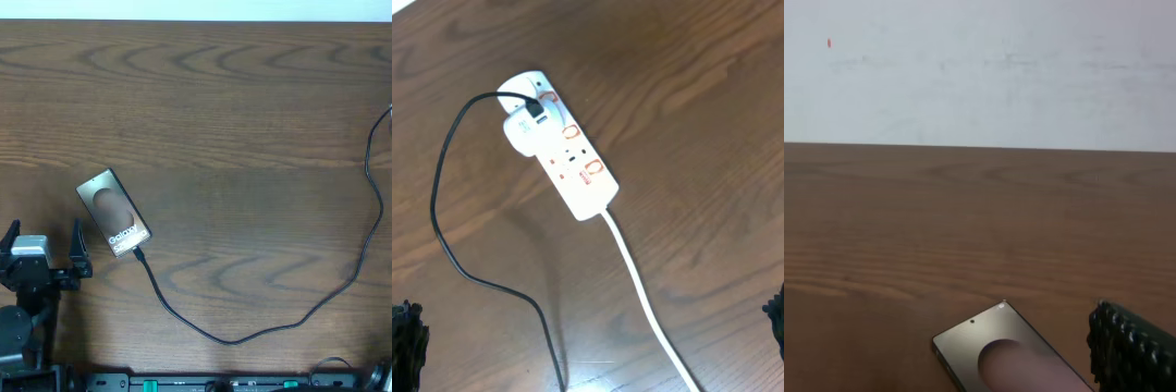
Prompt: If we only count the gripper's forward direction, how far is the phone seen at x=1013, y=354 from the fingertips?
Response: The phone seen at x=1013, y=354: 113 millimeters.

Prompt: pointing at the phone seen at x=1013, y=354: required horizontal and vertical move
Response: 59 millimeters right and 148 millimeters down should do it.

